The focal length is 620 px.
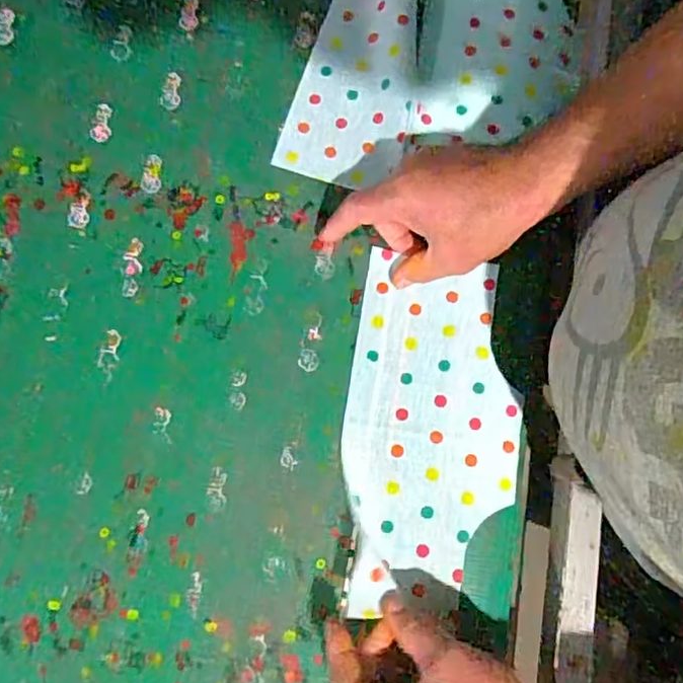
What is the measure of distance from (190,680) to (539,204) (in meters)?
0.411

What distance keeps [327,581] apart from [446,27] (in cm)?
46.7

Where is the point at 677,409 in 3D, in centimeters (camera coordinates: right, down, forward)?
(15.6, 3.2, 27.1)

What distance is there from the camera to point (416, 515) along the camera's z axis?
1.506 ft

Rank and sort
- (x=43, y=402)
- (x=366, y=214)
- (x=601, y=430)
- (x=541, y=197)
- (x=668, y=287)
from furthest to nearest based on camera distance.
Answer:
(x=43, y=402)
(x=366, y=214)
(x=541, y=197)
(x=601, y=430)
(x=668, y=287)

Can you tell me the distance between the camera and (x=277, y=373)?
19.46 inches

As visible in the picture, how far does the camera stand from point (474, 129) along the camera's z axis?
0.522 metres

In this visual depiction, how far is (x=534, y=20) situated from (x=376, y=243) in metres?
0.250

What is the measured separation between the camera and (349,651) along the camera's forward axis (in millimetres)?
392

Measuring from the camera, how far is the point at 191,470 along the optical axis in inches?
19.03

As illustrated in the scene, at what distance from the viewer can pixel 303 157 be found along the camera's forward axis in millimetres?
532

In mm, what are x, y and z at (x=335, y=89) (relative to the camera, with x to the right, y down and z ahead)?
(0, -214, 543)

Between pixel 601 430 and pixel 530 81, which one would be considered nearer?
pixel 601 430

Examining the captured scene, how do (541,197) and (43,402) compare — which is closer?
(541,197)

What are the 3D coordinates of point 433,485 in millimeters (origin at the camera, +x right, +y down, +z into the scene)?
(72, 110, 463)

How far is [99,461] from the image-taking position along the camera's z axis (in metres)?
0.494

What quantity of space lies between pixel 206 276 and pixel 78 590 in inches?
9.87

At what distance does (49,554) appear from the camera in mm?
479

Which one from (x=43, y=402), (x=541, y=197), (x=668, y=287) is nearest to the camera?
(x=668, y=287)

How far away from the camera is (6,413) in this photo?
0.510 metres

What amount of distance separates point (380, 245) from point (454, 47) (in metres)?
0.193

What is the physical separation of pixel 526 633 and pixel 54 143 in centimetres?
53.3

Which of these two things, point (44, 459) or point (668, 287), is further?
point (44, 459)
